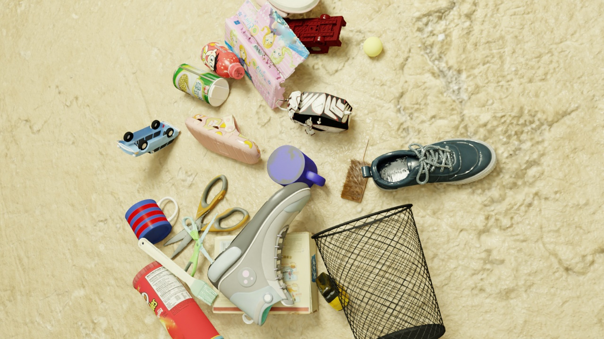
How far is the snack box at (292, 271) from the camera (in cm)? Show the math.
Opposite edges: (214, 253), (317, 253)
Physical span across the line of sight ≈ 20.4 cm
Apparent span = 317 - 214 = 103 px
Focal length ≈ 430 px
Distance from the camera = focal length · physical span / apparent span = 430 · 20.4 / 103 = 85.2 cm
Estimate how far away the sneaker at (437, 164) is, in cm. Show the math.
Opposite edges: (361, 169), (496, 158)
Physical span across the line of sight ≈ 24.7 cm
Apparent span = √((496 - 361)² + (169 - 158)²) = 135 px
Distance from the camera = focal length · physical span / apparent span = 430 · 24.7 / 135 = 78.7 cm
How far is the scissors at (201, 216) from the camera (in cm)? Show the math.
Opposite edges: (170, 258), (246, 211)
Physical span across the line of sight ≈ 20.0 cm
Apparent span = √((246 - 170)² + (258 - 211)²) = 89 px
Distance from the camera = focal length · physical span / apparent span = 430 · 20.0 / 89 = 96.6 cm
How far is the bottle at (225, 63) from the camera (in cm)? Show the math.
Opposite edges: (203, 47), (242, 77)
Physical span across the line of sight ≈ 11.3 cm
Apparent span = √((242 - 203)² + (77 - 47)²) = 49 px
Distance from the camera = focal length · physical span / apparent span = 430 · 11.3 / 49 = 99.2 cm
